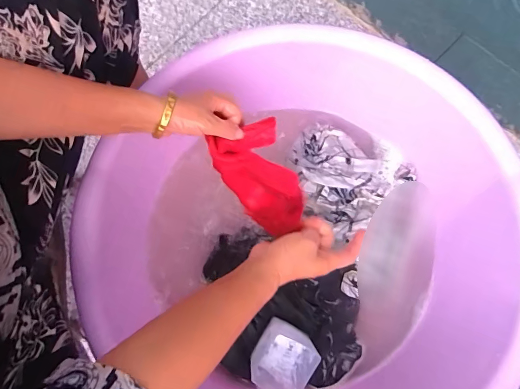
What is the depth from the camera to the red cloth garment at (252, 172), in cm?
47.8
